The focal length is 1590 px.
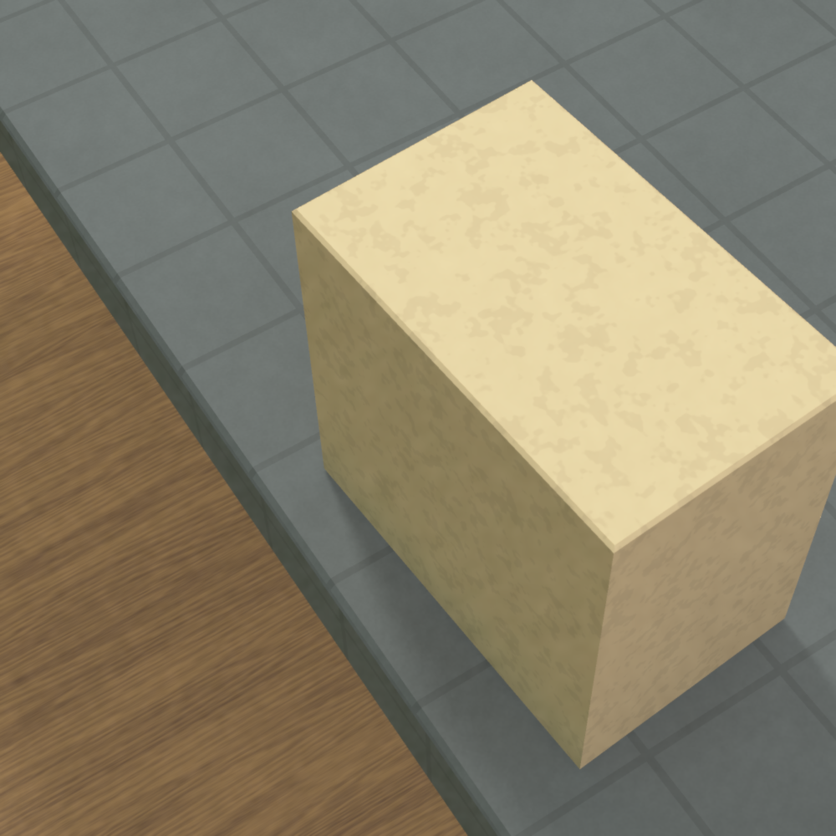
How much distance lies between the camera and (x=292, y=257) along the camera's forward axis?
439mm

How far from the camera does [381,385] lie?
12.97 inches

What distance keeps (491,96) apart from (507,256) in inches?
6.87

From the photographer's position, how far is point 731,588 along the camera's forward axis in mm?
329

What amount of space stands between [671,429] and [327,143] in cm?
20.8

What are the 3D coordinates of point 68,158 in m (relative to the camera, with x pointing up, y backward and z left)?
(0.076, -0.463, 0.102)

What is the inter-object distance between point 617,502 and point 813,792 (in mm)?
109

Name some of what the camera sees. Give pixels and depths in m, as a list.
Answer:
- box (565, 411): 0.290 m

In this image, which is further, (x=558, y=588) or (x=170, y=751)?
(x=170, y=751)

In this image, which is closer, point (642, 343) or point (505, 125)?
point (642, 343)

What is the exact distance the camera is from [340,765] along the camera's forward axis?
4.044ft

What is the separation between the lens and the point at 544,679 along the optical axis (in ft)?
1.11

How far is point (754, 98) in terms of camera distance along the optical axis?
1.545 feet

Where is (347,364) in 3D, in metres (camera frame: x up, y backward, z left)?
(0.011, -0.341, 0.015)

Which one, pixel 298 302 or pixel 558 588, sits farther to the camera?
pixel 298 302

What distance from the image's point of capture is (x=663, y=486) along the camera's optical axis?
0.28 meters

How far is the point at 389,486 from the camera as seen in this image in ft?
1.18

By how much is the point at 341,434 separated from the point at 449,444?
2.43 inches
